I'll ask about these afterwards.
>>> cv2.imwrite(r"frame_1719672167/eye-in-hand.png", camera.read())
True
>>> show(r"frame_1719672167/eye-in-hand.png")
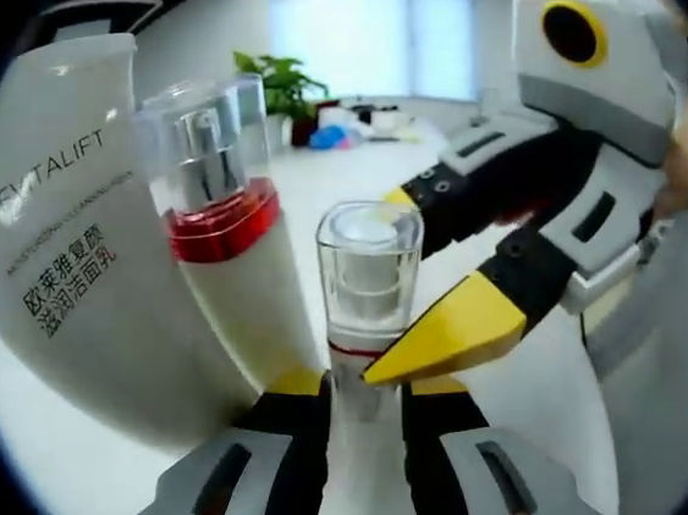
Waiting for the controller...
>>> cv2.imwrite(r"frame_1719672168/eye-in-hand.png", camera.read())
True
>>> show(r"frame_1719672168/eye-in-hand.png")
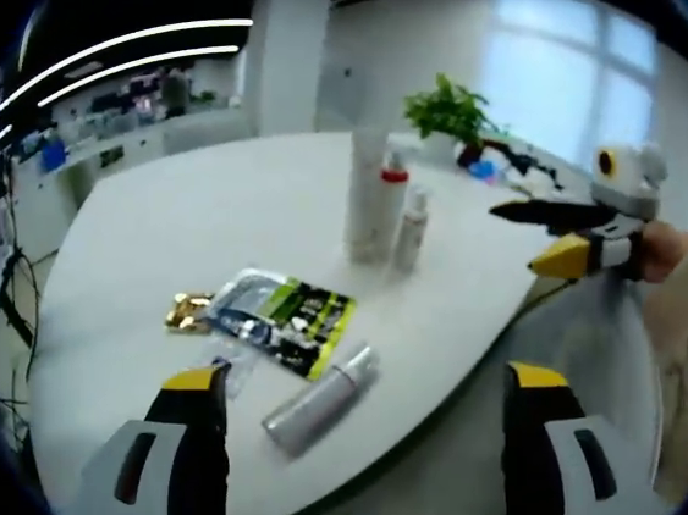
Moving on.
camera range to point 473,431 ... 18.4 centimeters.
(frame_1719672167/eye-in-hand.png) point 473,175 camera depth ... 8.4 centimeters.
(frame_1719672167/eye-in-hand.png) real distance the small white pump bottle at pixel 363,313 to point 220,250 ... 4.4 centimeters.
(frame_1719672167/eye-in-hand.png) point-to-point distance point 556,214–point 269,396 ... 11.6 centimeters.
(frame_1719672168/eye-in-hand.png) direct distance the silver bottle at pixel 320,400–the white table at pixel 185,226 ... 40.1 centimeters.
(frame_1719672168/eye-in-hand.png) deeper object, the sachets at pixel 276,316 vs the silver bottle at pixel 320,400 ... The sachets.
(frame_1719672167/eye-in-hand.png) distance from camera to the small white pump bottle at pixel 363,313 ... 7.3 centimeters.
